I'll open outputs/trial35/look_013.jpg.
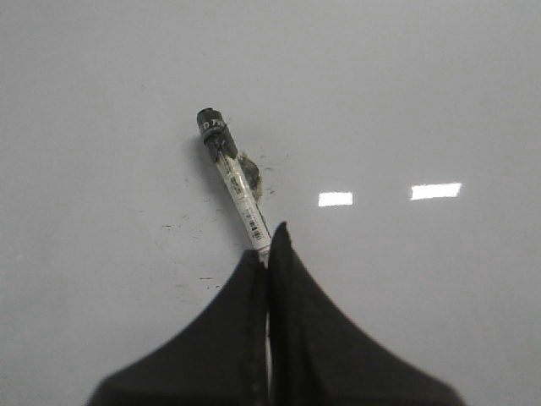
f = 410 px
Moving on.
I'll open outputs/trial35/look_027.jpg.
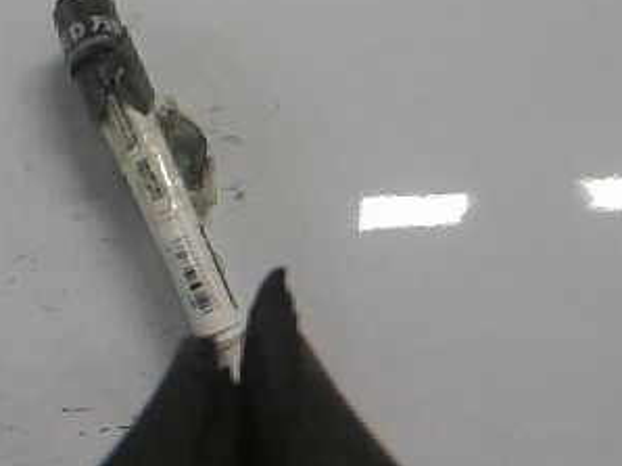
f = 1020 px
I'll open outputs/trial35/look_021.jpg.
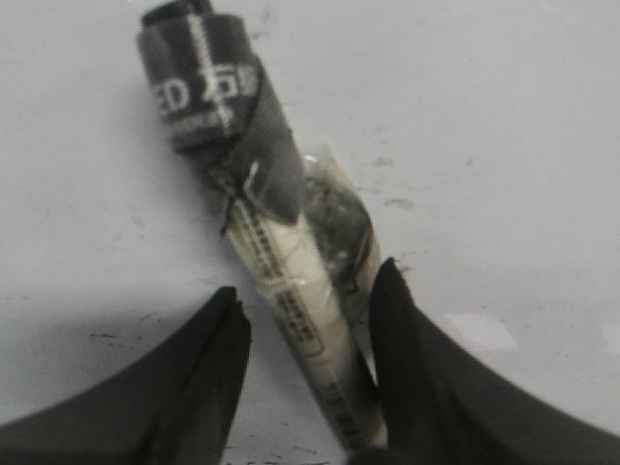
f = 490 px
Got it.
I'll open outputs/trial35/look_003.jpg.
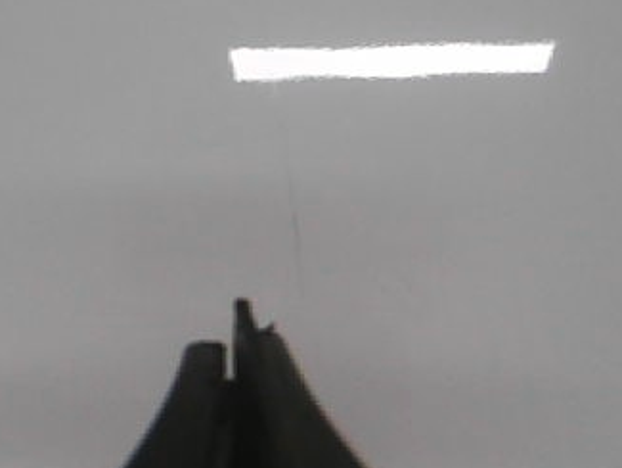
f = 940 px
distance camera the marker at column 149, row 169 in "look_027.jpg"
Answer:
roughly 304 millimeters
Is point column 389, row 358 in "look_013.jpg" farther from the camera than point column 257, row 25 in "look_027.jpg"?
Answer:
nope
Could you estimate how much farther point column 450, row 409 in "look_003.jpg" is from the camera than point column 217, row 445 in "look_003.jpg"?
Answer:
roughly 221 millimeters
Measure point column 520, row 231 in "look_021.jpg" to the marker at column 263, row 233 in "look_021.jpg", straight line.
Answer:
roughly 65 millimeters
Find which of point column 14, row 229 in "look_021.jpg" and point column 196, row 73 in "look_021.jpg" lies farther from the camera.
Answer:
point column 14, row 229 in "look_021.jpg"
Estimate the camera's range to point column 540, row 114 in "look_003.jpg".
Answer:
roughly 303 millimeters
